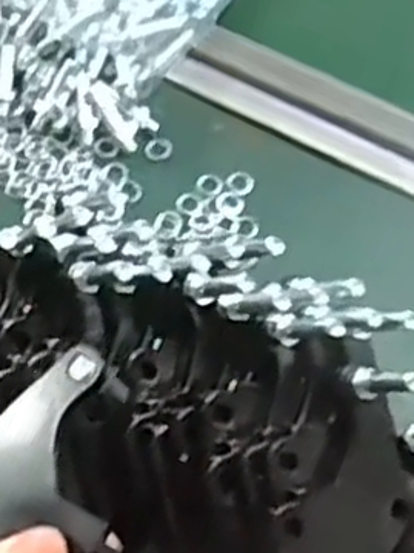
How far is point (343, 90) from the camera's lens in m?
0.538

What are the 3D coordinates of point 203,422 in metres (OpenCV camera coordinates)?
(-0.001, 0.057, 0.399)

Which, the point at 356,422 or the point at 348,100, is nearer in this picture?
the point at 356,422

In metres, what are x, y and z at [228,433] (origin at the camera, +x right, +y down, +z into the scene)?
(0.008, 0.062, 0.400)

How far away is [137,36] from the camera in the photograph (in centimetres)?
52.3

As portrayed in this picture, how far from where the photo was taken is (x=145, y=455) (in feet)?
1.312

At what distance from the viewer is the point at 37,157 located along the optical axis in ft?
1.662

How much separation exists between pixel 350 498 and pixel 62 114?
0.238m

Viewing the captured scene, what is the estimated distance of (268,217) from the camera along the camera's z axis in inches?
19.59

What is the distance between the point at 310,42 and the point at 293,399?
1.018 feet

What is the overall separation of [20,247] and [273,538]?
16.0 centimetres

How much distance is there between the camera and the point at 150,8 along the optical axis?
530mm

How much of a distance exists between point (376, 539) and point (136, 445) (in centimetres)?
10.4

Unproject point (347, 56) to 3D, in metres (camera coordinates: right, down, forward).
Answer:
(0.087, -0.138, 0.662)

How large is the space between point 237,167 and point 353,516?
7.38 inches

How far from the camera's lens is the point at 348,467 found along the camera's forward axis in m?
0.408

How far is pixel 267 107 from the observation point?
1.758 feet

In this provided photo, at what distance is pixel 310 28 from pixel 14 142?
23.4 centimetres

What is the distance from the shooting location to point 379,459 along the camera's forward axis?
415mm
